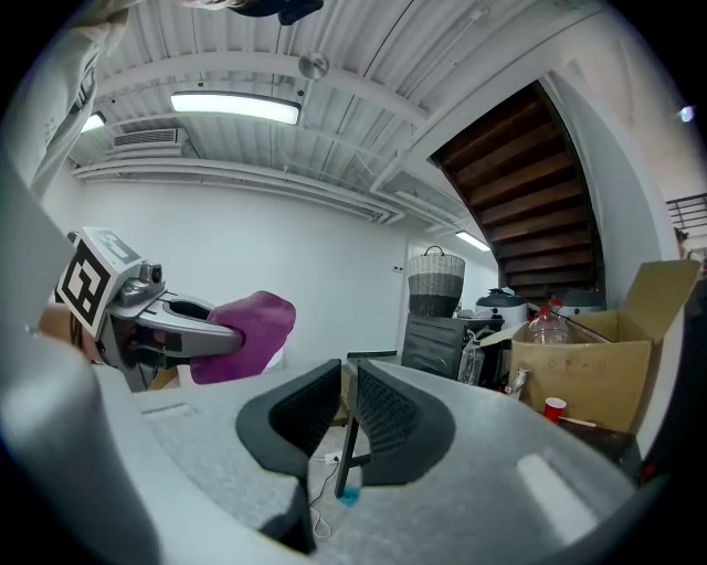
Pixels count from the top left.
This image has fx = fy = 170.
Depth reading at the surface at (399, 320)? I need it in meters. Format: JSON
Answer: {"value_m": 2.70}
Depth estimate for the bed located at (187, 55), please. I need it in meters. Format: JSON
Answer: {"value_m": null}
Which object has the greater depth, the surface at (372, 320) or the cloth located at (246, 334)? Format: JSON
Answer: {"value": "surface at (372, 320)"}
